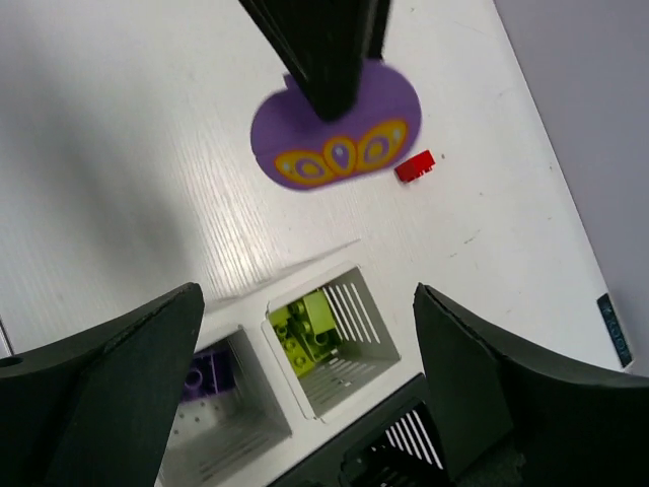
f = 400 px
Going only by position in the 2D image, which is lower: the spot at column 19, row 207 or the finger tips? the finger tips
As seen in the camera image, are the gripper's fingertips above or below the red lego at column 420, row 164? below
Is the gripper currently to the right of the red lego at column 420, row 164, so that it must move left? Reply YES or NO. NO
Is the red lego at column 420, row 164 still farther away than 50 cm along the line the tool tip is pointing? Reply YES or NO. NO
